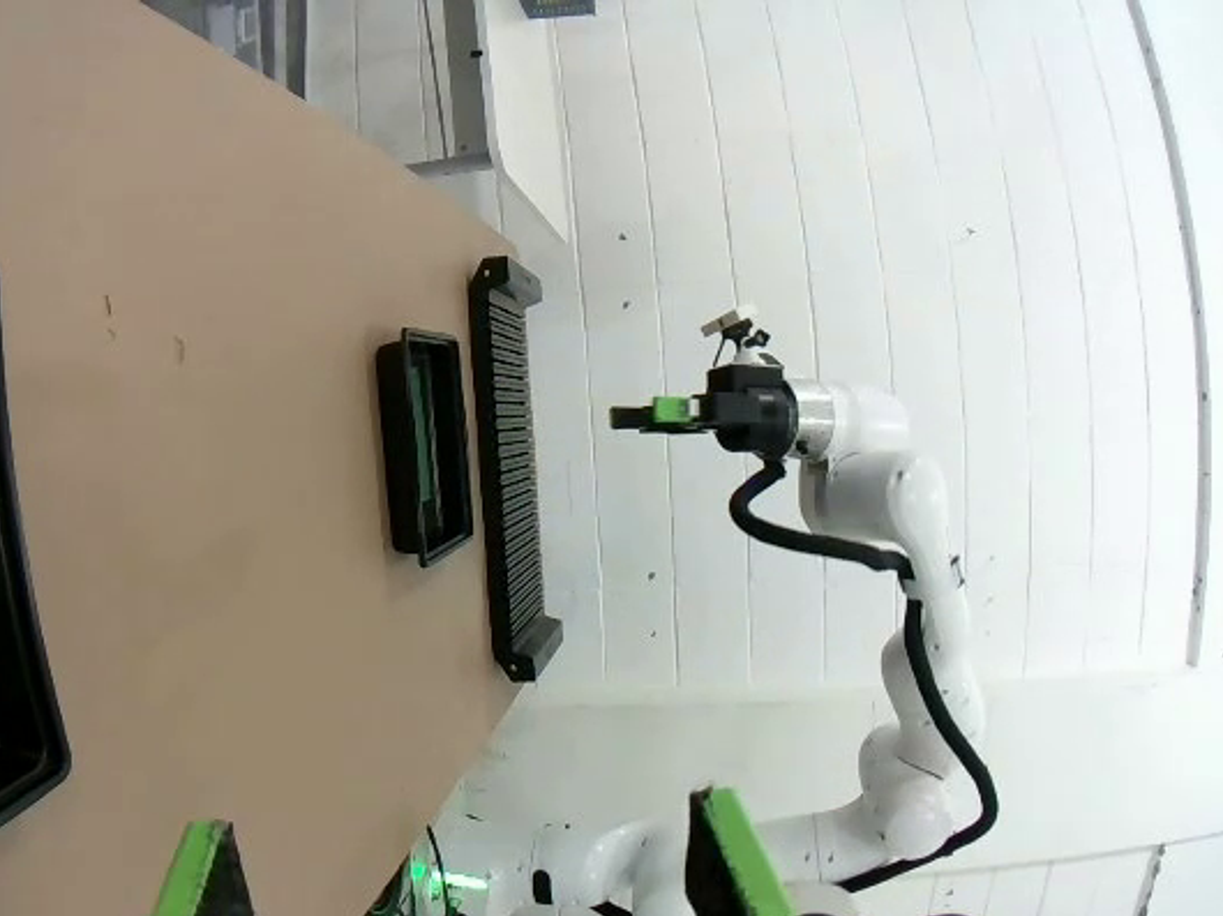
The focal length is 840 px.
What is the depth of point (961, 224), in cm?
172.8
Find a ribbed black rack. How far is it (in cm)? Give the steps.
Position in the image: (504, 289)
Edges: (502, 256), (528, 678)
Size in pixels = √((528 − 502)² + (678 − 256)²) = 423 px
Actual size ≈ 46.8 cm
Distance from the camera = focal length × actual size ÷ size in pixels = 840 × 46.8 ÷ 423 = 92.9 cm
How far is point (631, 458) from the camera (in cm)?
204.9
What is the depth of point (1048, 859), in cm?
187.5
